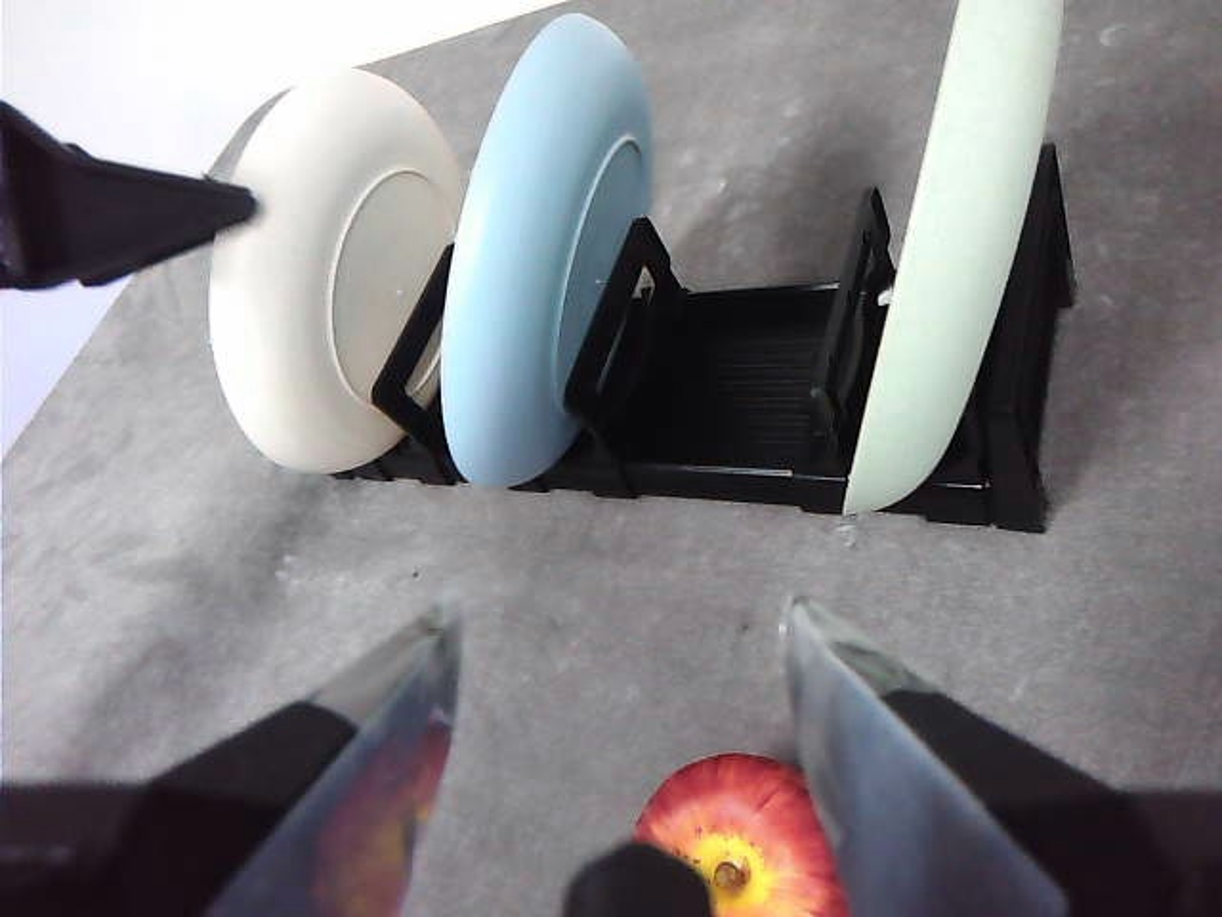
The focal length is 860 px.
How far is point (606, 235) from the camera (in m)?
0.358
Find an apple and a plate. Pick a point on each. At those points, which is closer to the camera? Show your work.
Apple: at (736, 816), depth ≈ 25.2 cm
Plate: at (350, 170), depth ≈ 39.1 cm
Compare the depths: 25.2 < 39.1
Closer to the camera: apple
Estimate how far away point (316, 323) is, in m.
0.388
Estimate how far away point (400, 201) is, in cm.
42.7
